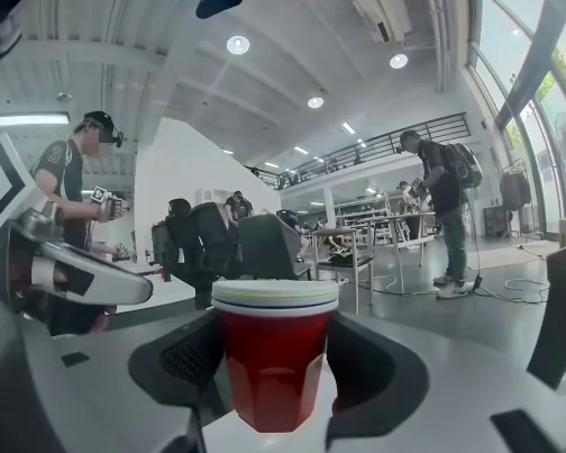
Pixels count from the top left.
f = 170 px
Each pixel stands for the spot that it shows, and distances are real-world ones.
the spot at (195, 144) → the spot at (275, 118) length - 15.0 feet
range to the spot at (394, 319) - 3.3 feet
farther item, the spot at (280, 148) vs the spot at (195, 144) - the spot at (280, 148)
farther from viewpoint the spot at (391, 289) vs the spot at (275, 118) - the spot at (275, 118)
